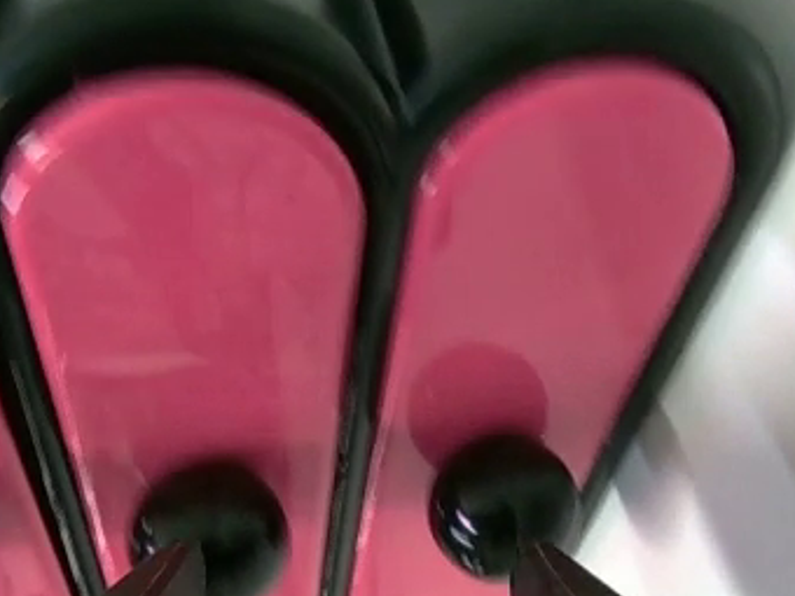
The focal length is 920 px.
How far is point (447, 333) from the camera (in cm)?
14.5
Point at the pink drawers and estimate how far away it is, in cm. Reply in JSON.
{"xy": [183, 251], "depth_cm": 12.8}
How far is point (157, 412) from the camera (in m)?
0.149
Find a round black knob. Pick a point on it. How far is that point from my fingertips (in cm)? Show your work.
Where the fingertips would meet: at (357, 561), depth ≈ 14.9 cm
Round black knob: at (499, 503), depth ≈ 16.0 cm
Ahead = object depth − fingertip depth = 16.0 − 14.9 = 1.1 cm
Right of the fingertips ≈ 2.4 cm
Down from the fingertips ≈ -0.8 cm
Total distance = √(ahead² + right² + down²) = √(1.1² + 2.4² + (-0.8)²) = 2.8 cm
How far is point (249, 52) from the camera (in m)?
0.111
